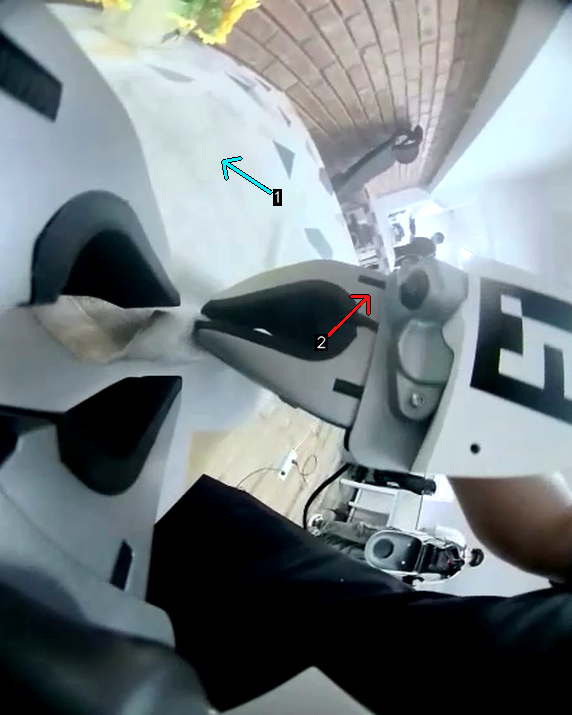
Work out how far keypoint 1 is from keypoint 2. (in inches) 8.1 in
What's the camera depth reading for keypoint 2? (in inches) 4.5 in
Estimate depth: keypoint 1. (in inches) 5.7 in
